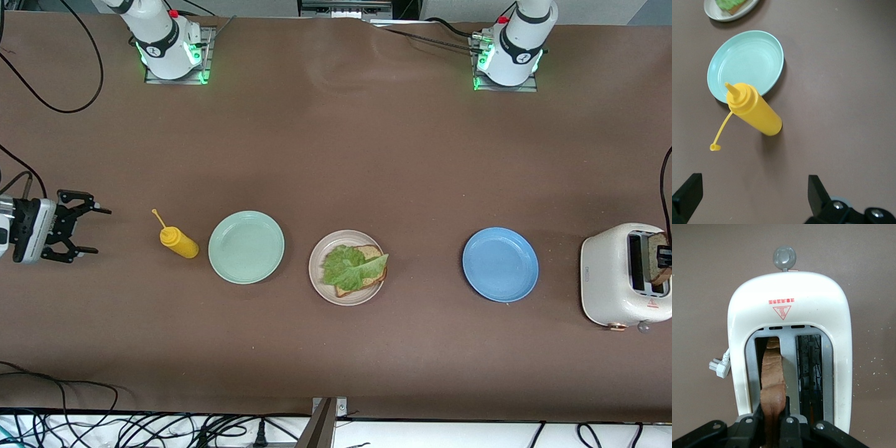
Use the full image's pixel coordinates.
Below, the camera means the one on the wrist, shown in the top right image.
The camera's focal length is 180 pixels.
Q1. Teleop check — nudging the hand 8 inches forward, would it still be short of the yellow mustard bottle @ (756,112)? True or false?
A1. False

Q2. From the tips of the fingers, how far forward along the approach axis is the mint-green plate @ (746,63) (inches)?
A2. About 11.9 inches

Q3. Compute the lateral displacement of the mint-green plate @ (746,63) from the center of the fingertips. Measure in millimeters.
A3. 41 millimeters to the left

